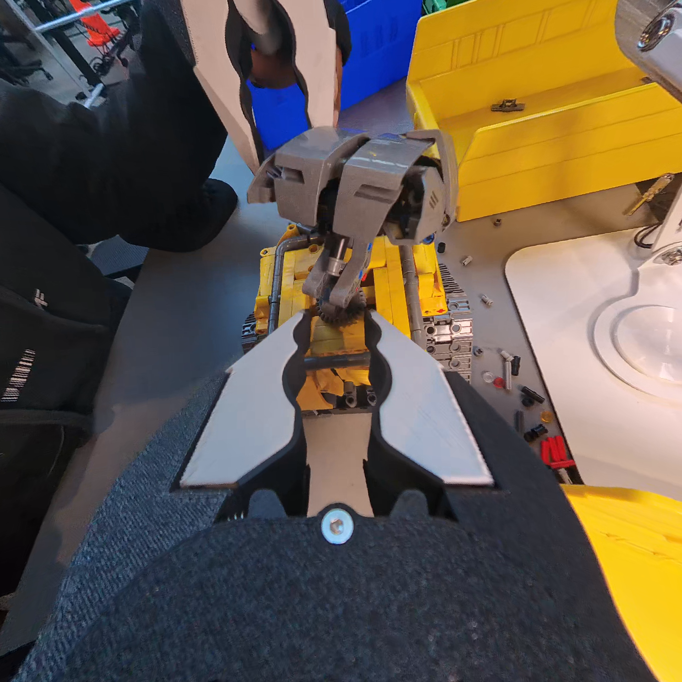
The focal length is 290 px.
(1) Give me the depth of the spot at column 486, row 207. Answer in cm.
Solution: Its depth is about 29.2 centimetres.
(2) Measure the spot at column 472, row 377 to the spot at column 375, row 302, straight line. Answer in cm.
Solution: They're about 12.6 centimetres apart.
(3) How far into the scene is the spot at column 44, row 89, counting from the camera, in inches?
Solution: It's roughly 115.0 inches from the lens.
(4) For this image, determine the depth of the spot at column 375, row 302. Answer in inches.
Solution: About 6.7 inches from the camera.
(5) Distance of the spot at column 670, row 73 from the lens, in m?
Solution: 0.120 metres, roughly.
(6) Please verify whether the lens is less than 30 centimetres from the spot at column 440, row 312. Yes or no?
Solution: yes
